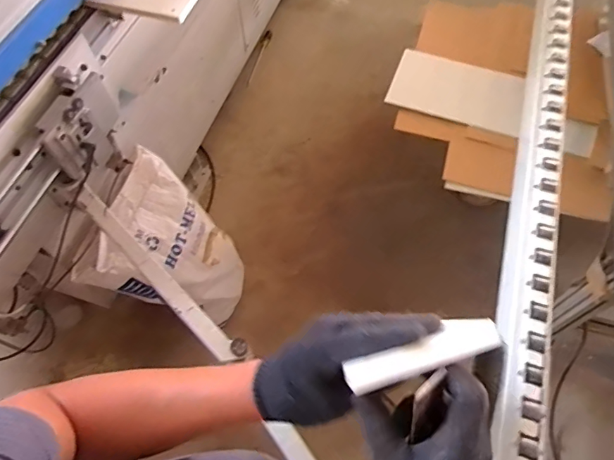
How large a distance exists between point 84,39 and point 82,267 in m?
0.595

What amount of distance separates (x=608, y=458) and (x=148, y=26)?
1886mm

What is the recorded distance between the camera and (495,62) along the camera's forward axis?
6.558 feet

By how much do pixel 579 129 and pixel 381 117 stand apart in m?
0.798

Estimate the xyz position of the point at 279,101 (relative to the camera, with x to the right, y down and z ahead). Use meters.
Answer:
(-0.129, -0.612, 2.194)

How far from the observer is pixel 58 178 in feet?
3.644

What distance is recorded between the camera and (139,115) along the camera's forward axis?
147.5 centimetres

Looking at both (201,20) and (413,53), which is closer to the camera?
(201,20)

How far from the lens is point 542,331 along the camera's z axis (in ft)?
2.309

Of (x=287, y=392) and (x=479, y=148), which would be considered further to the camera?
(x=479, y=148)

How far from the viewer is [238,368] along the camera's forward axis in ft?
1.522

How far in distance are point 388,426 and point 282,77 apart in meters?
2.094

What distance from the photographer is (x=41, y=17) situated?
1.030m

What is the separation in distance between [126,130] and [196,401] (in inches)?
45.79

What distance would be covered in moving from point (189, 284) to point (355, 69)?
1293mm

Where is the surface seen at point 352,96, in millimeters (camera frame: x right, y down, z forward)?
(207, -612, 2102)

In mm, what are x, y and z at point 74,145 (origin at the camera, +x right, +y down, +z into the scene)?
(-534, -195, 1060)

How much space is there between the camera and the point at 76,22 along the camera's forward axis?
1.128 m

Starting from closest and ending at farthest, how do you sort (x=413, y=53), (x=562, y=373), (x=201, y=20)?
(x=562, y=373), (x=201, y=20), (x=413, y=53)

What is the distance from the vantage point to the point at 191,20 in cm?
155.9

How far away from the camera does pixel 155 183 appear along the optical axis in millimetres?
1417

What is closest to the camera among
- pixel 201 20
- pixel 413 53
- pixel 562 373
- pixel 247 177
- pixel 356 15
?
pixel 562 373
